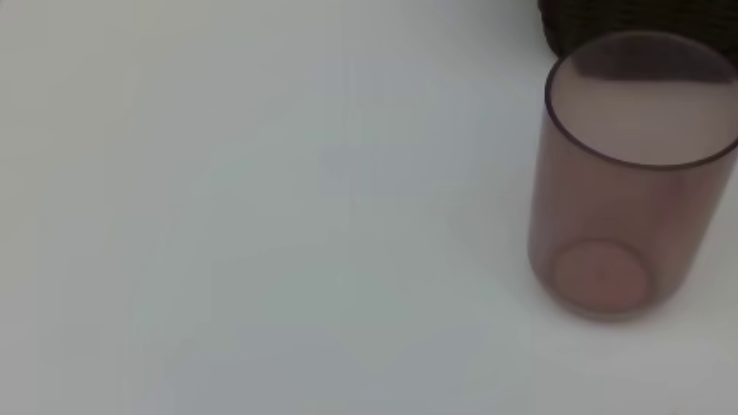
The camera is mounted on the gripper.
[INFO] the cup @ column 637, row 168 distance from viewpoint (centimeters): 33.7
[INFO] the cup @ column 637, row 168 long side (centimeters): 11.2
[INFO] width across the cup @ column 637, row 168 (centimeters): 6.9
